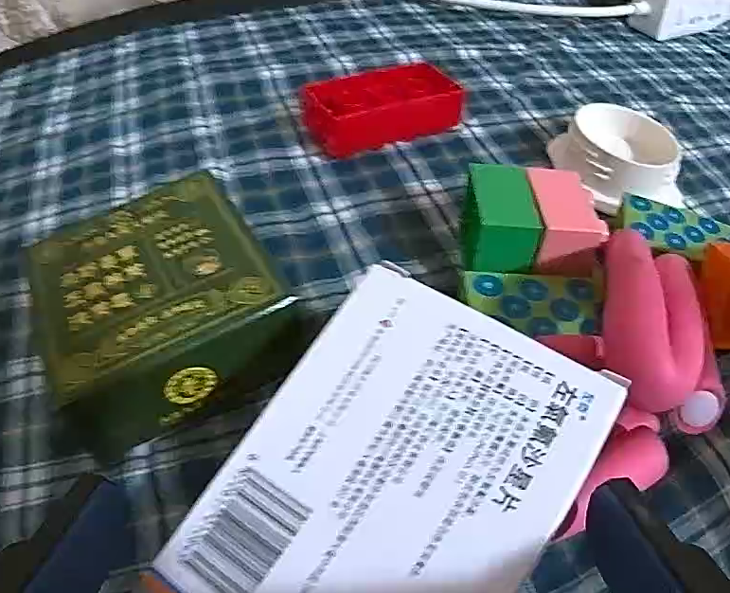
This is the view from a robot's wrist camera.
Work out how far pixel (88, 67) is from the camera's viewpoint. Pixel (88, 67) sits about 301 mm away.
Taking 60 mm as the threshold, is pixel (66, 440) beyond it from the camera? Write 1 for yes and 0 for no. 1
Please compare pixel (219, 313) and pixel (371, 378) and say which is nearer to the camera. Pixel (371, 378) is closer to the camera.
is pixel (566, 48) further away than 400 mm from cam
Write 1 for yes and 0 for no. 0
